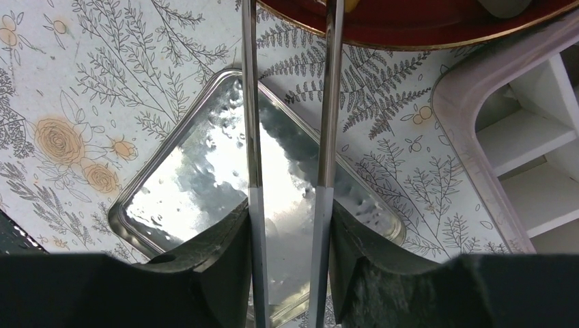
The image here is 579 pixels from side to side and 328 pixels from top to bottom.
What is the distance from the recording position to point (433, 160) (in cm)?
20.7

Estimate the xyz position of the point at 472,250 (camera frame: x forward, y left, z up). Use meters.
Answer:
(0.234, -0.144, -0.066)

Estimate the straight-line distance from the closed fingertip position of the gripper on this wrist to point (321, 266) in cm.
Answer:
4.4

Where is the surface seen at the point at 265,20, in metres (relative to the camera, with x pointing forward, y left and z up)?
(0.182, 0.017, 0.090)

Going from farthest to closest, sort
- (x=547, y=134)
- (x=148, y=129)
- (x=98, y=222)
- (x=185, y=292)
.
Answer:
(x=98, y=222), (x=148, y=129), (x=547, y=134), (x=185, y=292)

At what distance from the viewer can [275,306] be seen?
27.9cm

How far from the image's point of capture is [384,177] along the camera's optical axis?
21.6 centimetres

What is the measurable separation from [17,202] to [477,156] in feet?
1.193

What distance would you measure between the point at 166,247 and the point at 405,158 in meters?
0.215

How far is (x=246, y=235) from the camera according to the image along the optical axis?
0.357ft

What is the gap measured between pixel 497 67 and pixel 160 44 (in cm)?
19.6

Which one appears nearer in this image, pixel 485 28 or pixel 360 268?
pixel 360 268

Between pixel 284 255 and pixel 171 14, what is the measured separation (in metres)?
0.197

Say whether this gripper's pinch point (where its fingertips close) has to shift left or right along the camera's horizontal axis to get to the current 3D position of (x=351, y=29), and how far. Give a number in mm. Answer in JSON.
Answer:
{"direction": "right", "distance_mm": 33}

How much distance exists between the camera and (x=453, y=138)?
0.609 feet

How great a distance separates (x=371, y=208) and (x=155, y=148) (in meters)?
0.172

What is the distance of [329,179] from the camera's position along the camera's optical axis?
0.114 meters

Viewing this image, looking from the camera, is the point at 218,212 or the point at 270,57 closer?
the point at 270,57

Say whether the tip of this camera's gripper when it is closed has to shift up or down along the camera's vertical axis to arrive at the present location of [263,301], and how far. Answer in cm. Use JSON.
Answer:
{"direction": "down", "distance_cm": 3.5}

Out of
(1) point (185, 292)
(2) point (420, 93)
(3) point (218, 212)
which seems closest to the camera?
(1) point (185, 292)

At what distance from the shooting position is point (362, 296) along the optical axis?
0.217 ft

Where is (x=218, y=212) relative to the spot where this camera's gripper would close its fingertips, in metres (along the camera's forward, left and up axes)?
(0.092, 0.059, -0.019)

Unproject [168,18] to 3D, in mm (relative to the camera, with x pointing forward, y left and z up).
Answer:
(187, 79, 95)

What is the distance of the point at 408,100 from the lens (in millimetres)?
192

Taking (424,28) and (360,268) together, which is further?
(424,28)

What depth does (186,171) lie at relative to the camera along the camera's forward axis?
9.03 inches

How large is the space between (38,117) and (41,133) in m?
0.013
